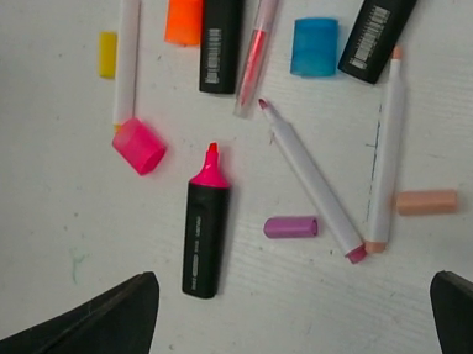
Estimate depth: the orange cap at pixel [185, 4].
[A] 16.7 inches
[B] 23.4 inches
[C] 11.9 inches
Answer: [C]
Determine if the orange cap at pixel [185, 4] is positioned left of the end effector.
[A] No
[B] Yes
Answer: [B]
Please say if the blue cap at pixel [315, 49] is on the left or right of the tool.
[A] left
[B] right
Answer: [B]
